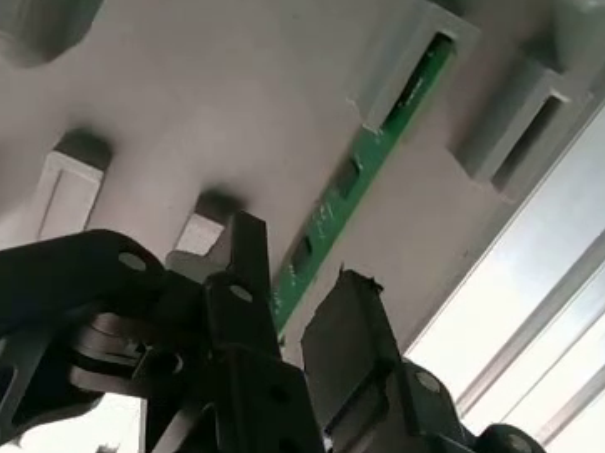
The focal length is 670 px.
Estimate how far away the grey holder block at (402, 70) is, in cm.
17.0
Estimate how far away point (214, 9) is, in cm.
18.7
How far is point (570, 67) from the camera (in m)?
0.194
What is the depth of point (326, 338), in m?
0.149
